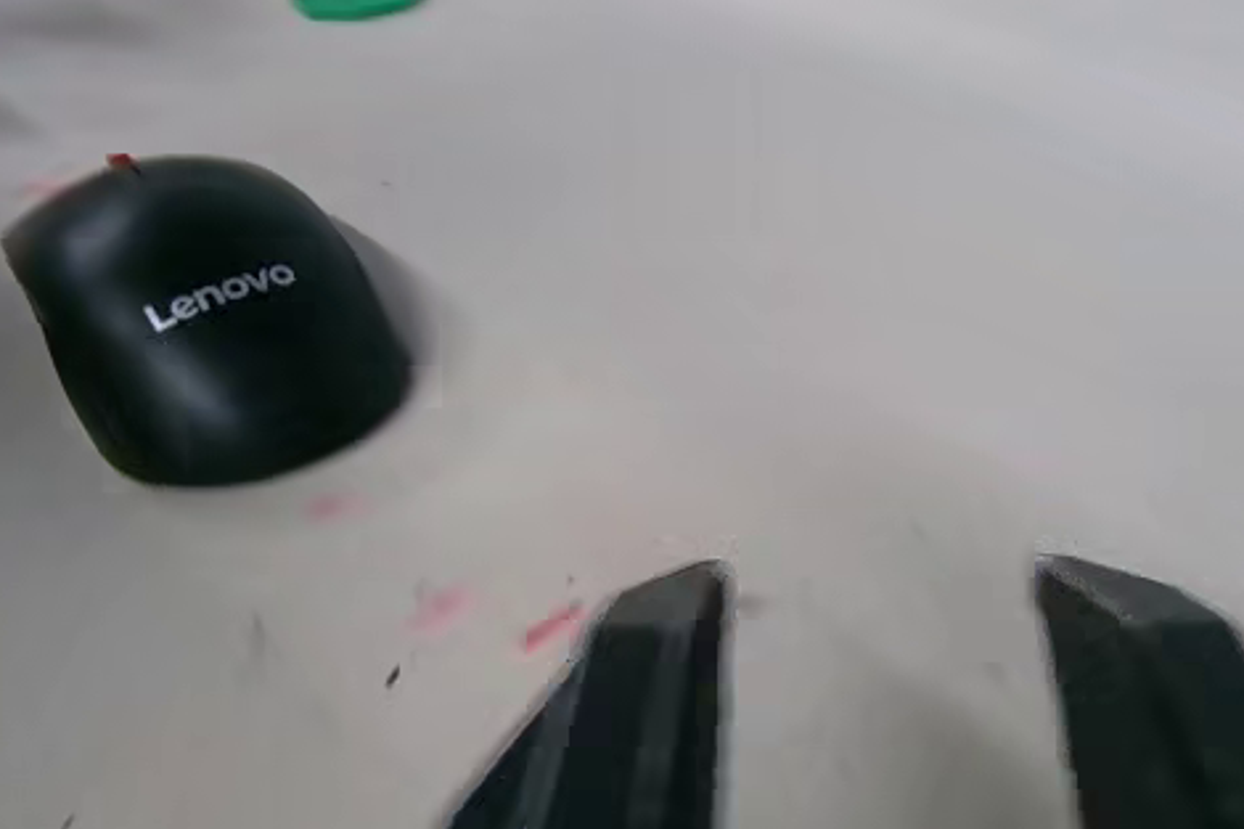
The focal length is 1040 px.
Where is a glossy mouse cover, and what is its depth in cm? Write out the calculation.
Position in the image: (221, 337)
Edges: (61, 384), (353, 239)
Span in the image = √((353 - 61)² + (384 - 239)²) = 326 px
Real span ≈ 6.2 cm
Distance from the camera = focal length × real span / span in the image = 1040 × 6.2 / 326 = 19.8 cm
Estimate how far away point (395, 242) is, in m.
0.255
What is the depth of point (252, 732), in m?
0.152
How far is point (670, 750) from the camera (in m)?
0.067
